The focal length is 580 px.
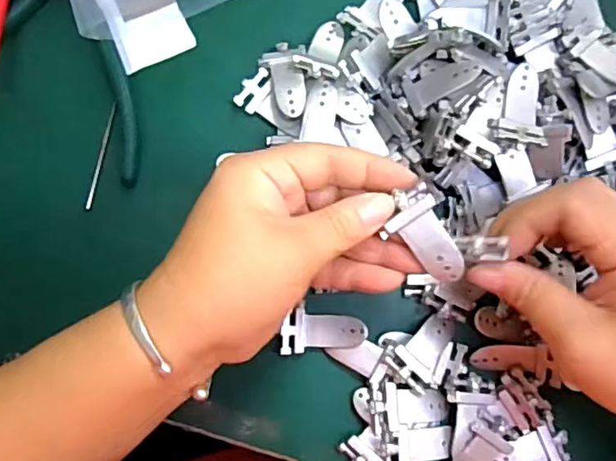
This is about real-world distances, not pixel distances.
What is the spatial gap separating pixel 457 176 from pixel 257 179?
0.130 m

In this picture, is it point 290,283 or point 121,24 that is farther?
point 121,24

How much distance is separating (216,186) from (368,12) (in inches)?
6.23

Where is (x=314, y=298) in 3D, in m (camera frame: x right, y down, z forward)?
(0.003, 0.037, 0.312)

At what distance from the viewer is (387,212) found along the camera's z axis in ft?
0.822

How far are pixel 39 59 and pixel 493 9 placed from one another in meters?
0.248

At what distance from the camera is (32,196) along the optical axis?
12.44 inches

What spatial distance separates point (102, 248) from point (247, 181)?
12.5 cm

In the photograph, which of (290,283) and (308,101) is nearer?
(290,283)

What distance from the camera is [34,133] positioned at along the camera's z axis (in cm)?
31.3

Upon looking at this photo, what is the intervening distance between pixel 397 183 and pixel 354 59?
89mm

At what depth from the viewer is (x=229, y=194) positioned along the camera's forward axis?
23.1 cm

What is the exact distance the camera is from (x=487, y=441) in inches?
11.79

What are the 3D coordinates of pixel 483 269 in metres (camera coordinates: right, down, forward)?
(0.079, 0.018, 0.261)

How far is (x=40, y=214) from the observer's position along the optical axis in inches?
12.45

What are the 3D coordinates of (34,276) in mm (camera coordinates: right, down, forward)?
(-153, 26, 319)

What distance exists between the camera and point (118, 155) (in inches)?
12.55

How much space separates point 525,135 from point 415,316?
110 millimetres

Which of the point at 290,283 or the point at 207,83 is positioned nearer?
the point at 290,283

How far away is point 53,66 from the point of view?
1.031 ft

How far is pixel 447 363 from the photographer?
30.9cm
